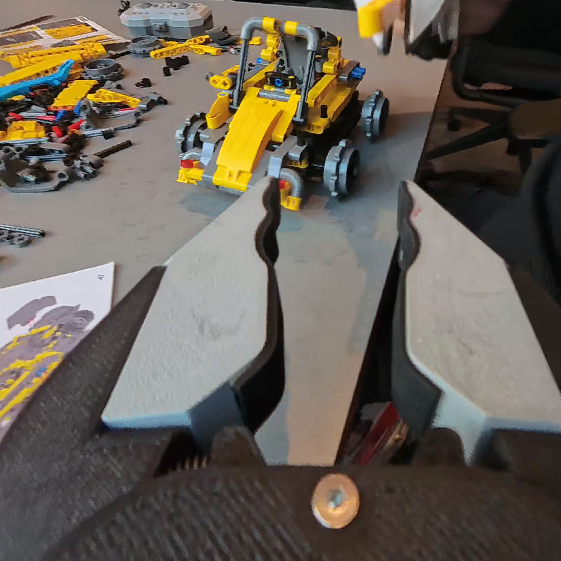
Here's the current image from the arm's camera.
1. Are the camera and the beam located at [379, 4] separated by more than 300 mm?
no
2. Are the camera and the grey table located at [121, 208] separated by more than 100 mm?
yes
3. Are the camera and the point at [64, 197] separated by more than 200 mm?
yes
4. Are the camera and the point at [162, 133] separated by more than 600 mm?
no
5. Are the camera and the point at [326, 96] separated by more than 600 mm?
no
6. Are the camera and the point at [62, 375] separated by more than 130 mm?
no
